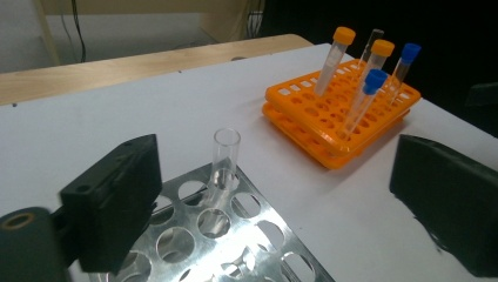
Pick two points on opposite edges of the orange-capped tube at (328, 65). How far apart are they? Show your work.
Real size ≈ 8.1 cm
Edge pixels: (315, 93), (347, 29)
Apparent size = √((347 - 315)² + (93 - 29)²) = 72 px
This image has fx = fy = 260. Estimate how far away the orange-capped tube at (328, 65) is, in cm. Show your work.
Depth = focal length × real size / apparent size = 260 × 8.1 / 72 = 29.2 cm
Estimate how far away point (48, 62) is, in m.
1.42
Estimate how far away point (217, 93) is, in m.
0.37
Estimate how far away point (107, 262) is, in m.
0.07
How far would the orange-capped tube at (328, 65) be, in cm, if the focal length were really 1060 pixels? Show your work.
Depth = focal length × real size / apparent size = 1060 × 8.1 / 72 = 119.2 cm
